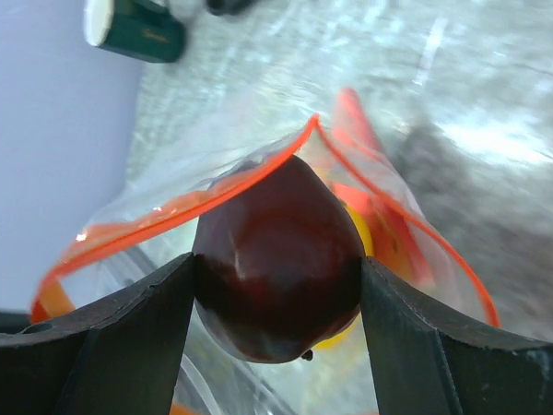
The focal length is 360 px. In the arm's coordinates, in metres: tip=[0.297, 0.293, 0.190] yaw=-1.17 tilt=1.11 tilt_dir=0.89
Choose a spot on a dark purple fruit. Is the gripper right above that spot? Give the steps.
Dark purple fruit: at (277, 259)
Where the gripper would land: (276, 264)
Error right in the picture ≈ 0.013 m
Error up in the picture ≈ 0.003 m
Picture right, in the arm's axes = (cos(yaw), sin(yaw)) = (cos(-1.17), sin(-1.17)) = (0.390, -0.921)
Picture up, in the arm's axes = (-sin(yaw), cos(yaw)) = (0.921, 0.390)
Move = error right × picture right + error up × picture up = 0.013 × (0.390, -0.921) + 0.003 × (0.921, 0.390) = (0.008, -0.011) m
Goal = tip + move = (0.297, 0.293) + (0.008, -0.011) = (0.305, 0.282) m
Distance to move = √(0.008² + (-0.011)²) = 0.014 m
Lined up (within 0.02 m)? 0.014 < 0.02, so yes
